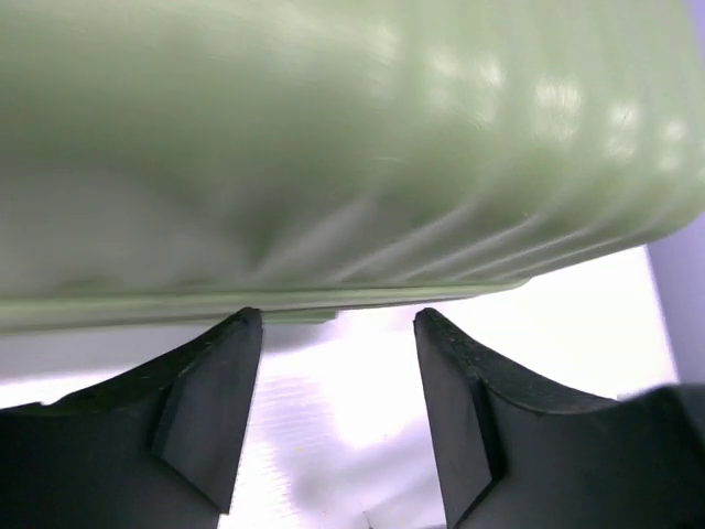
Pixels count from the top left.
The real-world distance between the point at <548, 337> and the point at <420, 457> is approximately 222 mm.
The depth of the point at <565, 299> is 515 mm.
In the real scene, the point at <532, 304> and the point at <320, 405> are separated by 284 mm, point to point.
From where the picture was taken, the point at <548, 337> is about 481 mm away.
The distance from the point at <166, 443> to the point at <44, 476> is 25 mm.
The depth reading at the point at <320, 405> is 323 mm.
